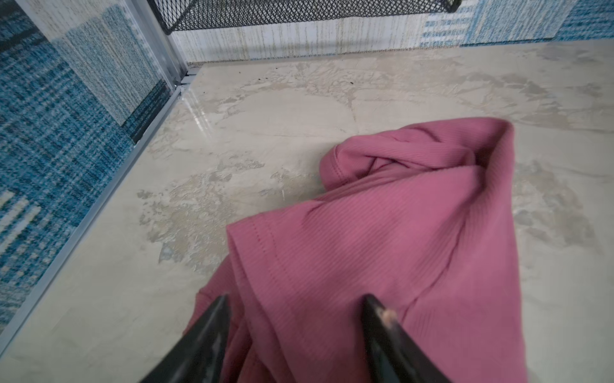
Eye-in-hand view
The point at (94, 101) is 3.0 centimeters above the table.
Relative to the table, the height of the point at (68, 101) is 4.8 centimeters.
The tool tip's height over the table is 6.3 centimeters.
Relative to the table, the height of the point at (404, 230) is 6.6 centimeters.
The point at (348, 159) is 4.1 centimeters above the table.
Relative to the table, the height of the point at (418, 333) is 5.4 centimeters.
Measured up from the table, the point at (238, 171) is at 0.0 centimeters.
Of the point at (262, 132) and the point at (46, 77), the point at (262, 132) is lower.
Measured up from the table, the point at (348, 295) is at 6.8 centimeters.
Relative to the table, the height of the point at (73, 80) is 6.0 centimeters.
